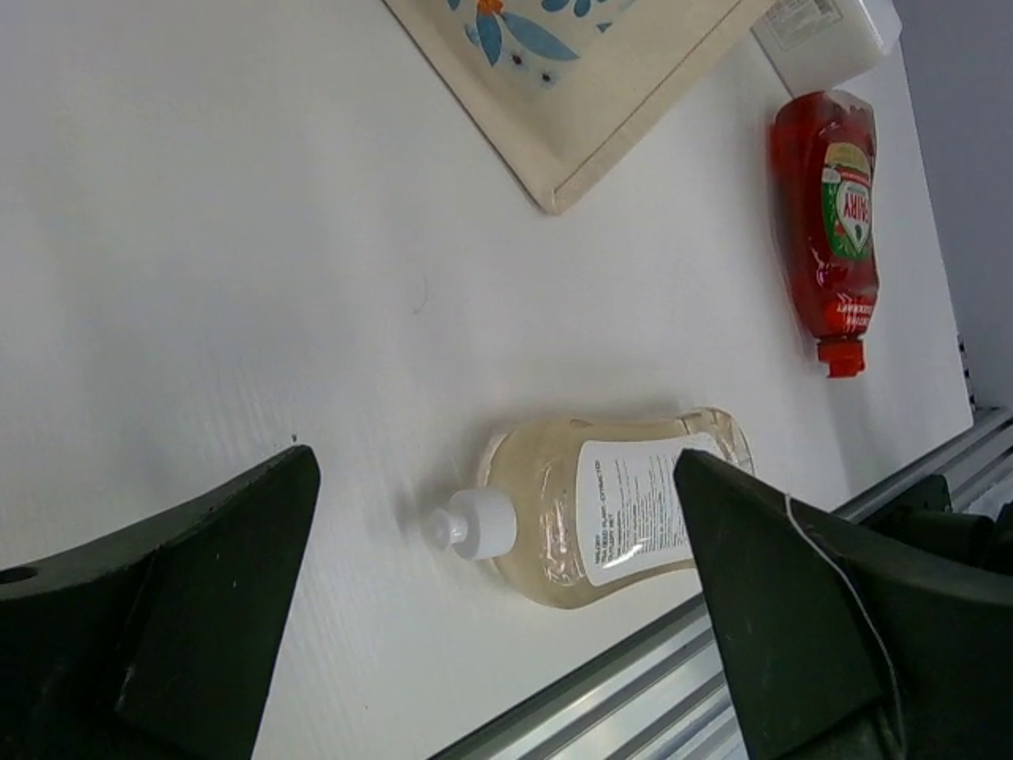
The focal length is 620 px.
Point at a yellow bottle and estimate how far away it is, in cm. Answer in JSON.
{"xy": [575, 513], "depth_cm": 27.4}
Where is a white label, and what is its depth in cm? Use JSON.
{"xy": [630, 526], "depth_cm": 28.9}
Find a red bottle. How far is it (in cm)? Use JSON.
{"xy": [825, 130], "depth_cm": 43.7}
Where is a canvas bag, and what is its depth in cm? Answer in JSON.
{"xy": [564, 83], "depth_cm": 28.9}
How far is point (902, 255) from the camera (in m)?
0.582
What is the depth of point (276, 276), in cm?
25.8
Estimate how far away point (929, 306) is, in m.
0.605
